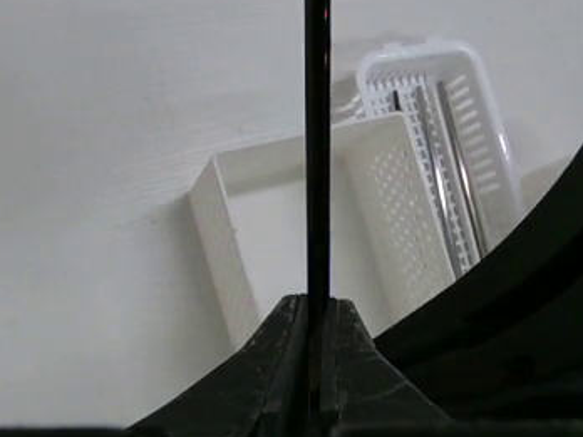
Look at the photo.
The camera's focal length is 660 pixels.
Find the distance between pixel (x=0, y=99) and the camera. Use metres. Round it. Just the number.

0.42

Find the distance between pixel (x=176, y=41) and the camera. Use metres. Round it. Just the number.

0.46

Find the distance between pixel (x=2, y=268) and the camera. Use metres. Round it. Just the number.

0.41

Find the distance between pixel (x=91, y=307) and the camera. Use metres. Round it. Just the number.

0.42

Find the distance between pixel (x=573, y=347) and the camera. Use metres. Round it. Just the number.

0.13

